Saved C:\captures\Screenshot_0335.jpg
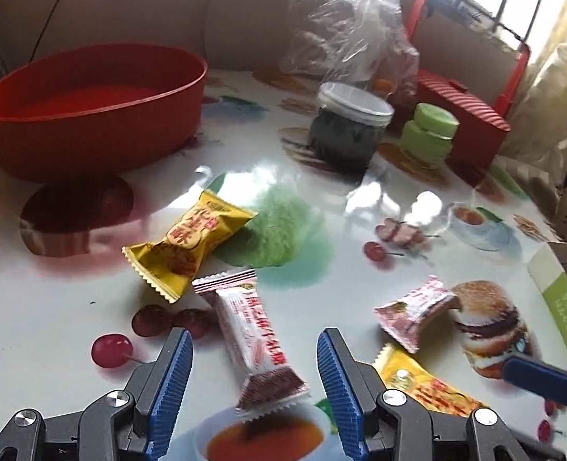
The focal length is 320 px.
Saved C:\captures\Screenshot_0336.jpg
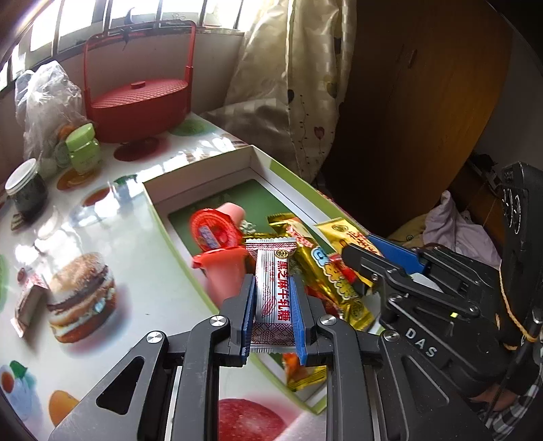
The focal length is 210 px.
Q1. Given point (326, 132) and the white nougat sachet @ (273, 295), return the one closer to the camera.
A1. The white nougat sachet @ (273, 295).

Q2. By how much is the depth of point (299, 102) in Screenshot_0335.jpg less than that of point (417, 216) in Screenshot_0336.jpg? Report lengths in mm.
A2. 384 millimeters.

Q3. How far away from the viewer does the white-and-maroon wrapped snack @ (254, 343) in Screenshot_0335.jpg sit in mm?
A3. Roughly 133 millimeters.

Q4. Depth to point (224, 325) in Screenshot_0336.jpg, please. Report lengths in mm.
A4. Roughly 77 millimeters.

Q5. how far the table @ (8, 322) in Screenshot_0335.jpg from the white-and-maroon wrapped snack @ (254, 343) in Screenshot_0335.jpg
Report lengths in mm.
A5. Roughly 132 millimeters.

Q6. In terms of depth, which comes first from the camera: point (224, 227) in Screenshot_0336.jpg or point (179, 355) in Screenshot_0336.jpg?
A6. Point (179, 355) in Screenshot_0336.jpg.

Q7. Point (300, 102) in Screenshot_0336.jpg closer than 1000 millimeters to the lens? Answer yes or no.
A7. Yes.

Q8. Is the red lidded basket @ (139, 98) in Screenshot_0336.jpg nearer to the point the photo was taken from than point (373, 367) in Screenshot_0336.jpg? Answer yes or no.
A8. No.

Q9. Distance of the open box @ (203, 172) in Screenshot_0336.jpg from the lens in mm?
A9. Roughly 231 millimeters.

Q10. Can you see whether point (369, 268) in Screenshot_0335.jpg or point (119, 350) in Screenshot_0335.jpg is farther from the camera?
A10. Point (369, 268) in Screenshot_0335.jpg.

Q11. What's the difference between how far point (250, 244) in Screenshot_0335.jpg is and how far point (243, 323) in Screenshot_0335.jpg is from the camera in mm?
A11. Roughly 59 millimeters.

